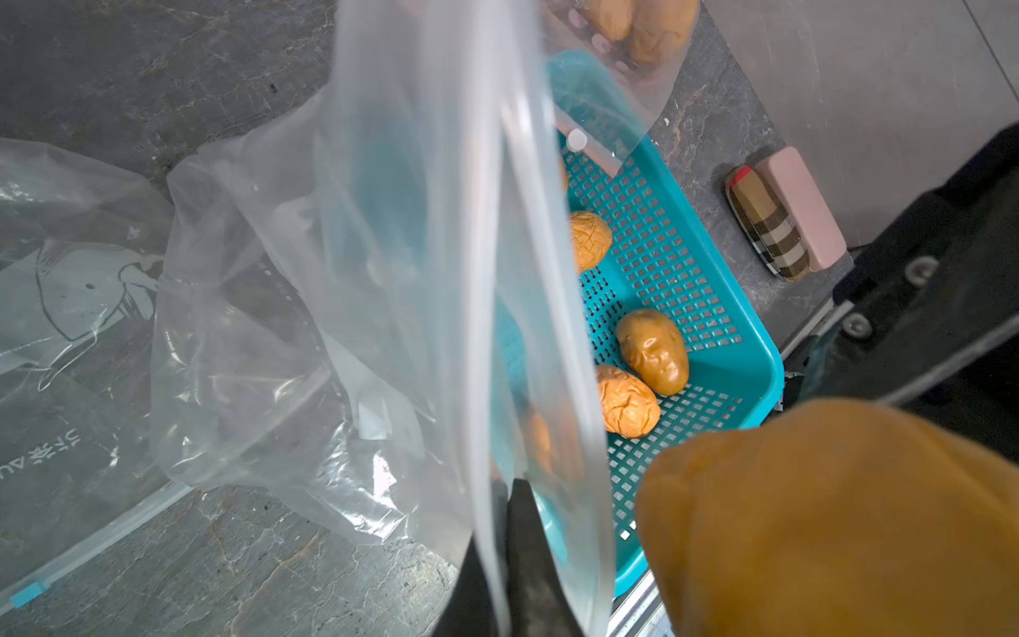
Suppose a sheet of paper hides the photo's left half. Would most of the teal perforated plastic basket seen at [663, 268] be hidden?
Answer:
no
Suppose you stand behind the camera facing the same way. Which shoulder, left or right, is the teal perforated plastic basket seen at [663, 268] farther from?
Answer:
left
